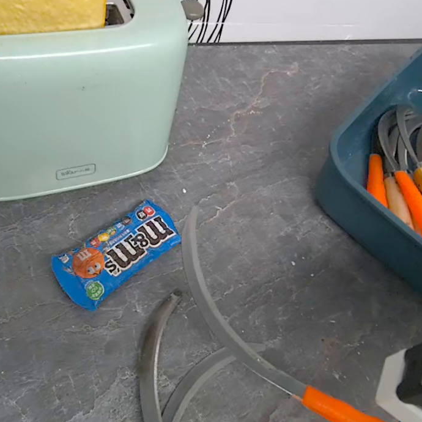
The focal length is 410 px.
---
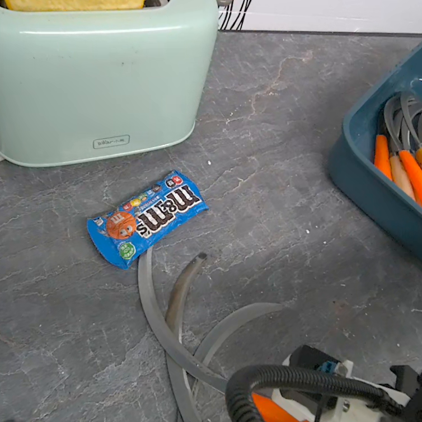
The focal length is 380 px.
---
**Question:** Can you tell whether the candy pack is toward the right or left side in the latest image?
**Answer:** left

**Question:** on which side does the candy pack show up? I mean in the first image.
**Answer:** left

